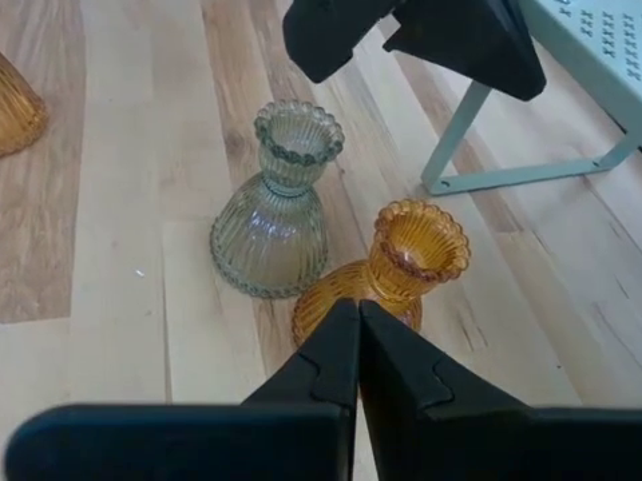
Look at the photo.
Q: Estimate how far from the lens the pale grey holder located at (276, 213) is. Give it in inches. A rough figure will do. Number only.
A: 8
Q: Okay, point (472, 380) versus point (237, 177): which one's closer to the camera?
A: point (472, 380)
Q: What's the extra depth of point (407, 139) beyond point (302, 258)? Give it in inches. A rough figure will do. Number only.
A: 4
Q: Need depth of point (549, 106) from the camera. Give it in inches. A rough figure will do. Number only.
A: 17
